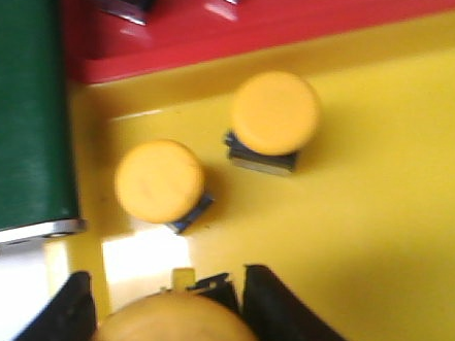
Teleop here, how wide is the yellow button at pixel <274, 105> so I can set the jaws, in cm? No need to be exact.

The yellow button at pixel <274, 105>: about 4 cm.

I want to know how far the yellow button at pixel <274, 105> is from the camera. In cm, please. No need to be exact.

Maybe 22 cm.

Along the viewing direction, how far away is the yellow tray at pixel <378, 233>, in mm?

Approximately 276 mm.

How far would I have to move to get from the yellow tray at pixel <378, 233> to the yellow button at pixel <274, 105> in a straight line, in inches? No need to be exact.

Straight line: 4 in.

